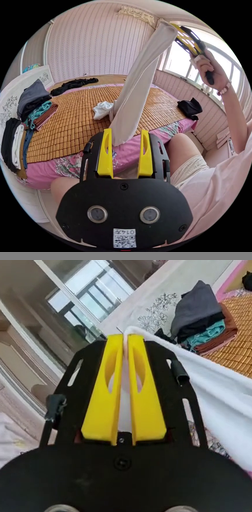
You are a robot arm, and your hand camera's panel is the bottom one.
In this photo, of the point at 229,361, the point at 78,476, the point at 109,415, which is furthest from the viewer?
the point at 229,361

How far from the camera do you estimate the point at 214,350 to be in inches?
26.91

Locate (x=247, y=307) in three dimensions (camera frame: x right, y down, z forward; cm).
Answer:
(66.0, -36.1, 65.1)

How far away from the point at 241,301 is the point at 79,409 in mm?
1061

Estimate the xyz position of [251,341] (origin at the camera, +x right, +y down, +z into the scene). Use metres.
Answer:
(0.502, -0.138, 0.523)

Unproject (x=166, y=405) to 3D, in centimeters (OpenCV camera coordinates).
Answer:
(1.8, 0.9, 7.5)

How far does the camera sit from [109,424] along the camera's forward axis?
0.229 ft

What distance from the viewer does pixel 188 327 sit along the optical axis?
649 mm

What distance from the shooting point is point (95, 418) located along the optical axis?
0.233 feet

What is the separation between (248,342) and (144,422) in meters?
0.688

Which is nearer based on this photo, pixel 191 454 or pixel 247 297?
pixel 191 454

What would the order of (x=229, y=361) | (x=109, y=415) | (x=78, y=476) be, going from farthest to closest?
(x=229, y=361)
(x=109, y=415)
(x=78, y=476)

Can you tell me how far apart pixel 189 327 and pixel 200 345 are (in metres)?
0.102

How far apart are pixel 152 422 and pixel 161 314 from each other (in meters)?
1.108

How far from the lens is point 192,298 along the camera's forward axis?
2.151 ft

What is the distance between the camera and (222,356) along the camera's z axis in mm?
627

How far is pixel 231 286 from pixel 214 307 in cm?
63.3

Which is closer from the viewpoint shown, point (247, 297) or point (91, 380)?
point (91, 380)

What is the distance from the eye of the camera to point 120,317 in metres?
1.036

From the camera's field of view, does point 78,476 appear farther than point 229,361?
No

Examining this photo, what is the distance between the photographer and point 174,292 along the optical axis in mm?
1001

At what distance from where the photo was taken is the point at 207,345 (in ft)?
2.175

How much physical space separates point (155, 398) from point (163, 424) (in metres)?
0.013
